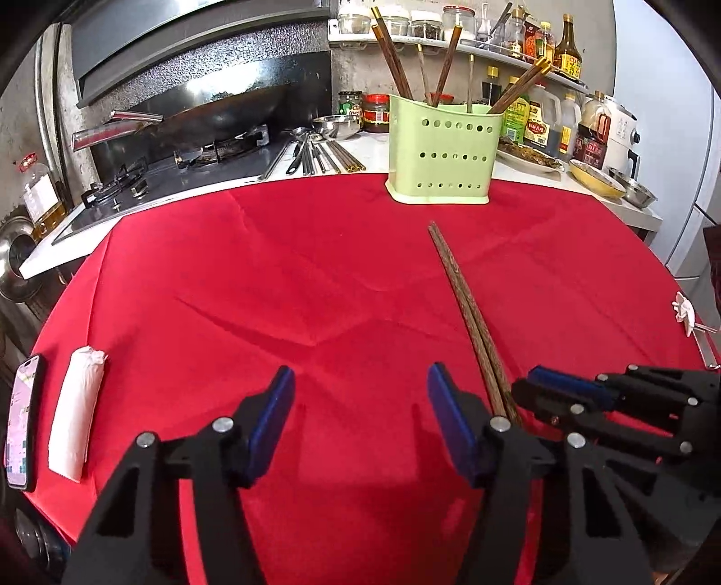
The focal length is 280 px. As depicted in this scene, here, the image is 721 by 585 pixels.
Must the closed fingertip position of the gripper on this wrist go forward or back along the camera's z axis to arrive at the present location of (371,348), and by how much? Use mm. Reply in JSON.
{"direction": "forward", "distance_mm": 57}

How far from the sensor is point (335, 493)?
0.401ft

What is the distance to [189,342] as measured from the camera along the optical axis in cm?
18.9

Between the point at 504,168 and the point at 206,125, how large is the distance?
24.24 inches

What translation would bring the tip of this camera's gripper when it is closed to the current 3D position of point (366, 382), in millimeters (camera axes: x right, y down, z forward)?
(5, 15, 39)

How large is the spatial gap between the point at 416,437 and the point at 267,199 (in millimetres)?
344

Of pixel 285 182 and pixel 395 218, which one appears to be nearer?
pixel 395 218

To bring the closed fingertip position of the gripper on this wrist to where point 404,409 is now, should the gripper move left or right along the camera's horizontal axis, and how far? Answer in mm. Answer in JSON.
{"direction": "right", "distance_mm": 27}

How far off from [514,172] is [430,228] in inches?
14.68

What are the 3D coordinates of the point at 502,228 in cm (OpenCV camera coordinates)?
(17.3, -9.1, 29.7)

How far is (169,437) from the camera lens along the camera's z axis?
13.6cm

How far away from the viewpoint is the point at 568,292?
222 mm

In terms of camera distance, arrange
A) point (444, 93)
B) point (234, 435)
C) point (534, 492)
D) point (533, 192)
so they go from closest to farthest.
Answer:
point (234, 435), point (534, 492), point (533, 192), point (444, 93)

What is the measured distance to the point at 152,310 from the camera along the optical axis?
213 mm

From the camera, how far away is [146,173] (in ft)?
1.889

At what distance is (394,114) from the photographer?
0.902ft

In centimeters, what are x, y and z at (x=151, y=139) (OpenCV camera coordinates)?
(-69.6, -54.7, 60.5)

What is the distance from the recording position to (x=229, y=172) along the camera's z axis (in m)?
0.446

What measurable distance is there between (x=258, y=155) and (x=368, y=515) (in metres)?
0.621

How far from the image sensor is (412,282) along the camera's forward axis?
232mm

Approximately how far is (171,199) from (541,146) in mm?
1005

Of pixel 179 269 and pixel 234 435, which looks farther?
pixel 179 269

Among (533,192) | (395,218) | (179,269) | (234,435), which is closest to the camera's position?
(234,435)

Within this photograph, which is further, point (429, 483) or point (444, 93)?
point (444, 93)

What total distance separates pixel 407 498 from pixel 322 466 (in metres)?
0.050

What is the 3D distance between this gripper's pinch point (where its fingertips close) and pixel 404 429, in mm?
49

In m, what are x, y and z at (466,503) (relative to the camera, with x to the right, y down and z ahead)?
(0.058, 0.109, 0.113)
